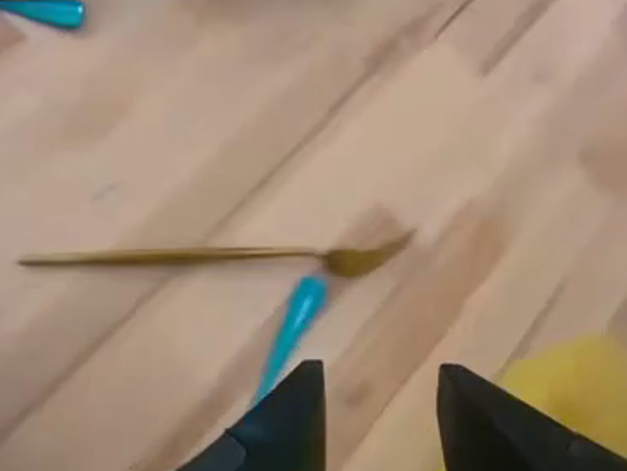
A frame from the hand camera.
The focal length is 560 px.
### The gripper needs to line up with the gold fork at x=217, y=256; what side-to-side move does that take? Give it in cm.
7.5 cm to the left.

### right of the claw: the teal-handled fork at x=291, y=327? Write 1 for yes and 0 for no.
0

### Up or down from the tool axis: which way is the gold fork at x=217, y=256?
Down.

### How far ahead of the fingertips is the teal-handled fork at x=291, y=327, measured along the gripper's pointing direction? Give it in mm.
193 mm.

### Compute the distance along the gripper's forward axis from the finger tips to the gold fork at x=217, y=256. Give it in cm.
20.0 cm.

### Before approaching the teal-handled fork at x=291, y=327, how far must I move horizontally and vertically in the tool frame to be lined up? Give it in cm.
3.5 cm to the left, 7.3 cm down.

